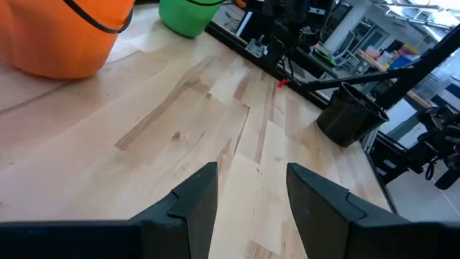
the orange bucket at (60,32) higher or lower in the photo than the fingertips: Higher.
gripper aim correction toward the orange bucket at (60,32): Left 174 mm / up 69 mm.
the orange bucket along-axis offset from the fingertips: 141 mm.
